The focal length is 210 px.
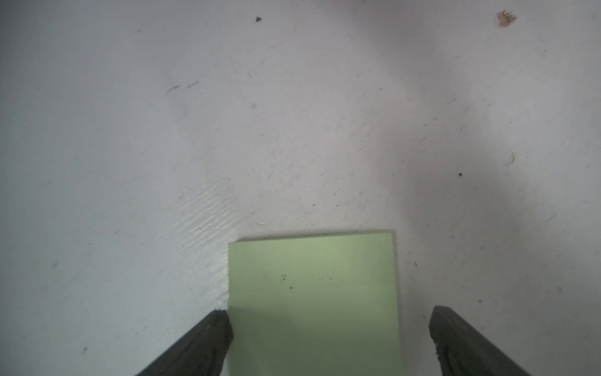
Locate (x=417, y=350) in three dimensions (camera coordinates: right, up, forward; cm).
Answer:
(5.3, -7.2, 10.3)

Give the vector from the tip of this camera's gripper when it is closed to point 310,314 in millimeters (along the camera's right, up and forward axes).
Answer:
(-4, -2, 3)

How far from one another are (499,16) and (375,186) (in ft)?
0.399

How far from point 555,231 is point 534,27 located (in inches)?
4.35

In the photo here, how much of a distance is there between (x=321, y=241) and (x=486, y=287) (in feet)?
0.288

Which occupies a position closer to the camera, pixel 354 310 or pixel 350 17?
pixel 354 310

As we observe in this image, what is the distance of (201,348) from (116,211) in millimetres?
75

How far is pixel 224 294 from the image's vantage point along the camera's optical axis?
10.2cm

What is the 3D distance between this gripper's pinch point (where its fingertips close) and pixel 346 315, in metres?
0.014

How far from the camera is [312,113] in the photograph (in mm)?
112

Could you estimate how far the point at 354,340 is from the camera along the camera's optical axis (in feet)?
0.319

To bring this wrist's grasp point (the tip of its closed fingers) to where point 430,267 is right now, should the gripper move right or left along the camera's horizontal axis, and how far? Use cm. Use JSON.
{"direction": "right", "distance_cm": 5.7}

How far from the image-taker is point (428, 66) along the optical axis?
11.8 cm

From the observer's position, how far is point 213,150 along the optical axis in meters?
0.108

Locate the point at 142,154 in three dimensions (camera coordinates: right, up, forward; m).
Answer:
(-0.084, 0.018, 0.106)

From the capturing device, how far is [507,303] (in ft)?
0.351

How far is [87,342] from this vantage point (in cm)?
9.8

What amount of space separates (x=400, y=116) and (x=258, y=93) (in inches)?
3.08

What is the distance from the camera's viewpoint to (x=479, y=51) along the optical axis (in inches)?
4.74

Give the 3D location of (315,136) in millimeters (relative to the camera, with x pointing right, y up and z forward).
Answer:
(4, 28, 111)

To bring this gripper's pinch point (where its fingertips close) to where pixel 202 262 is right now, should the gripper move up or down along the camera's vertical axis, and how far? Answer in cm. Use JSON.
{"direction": "up", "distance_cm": 2.0}

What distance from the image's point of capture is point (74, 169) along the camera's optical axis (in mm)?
105

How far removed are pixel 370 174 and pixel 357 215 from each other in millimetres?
22
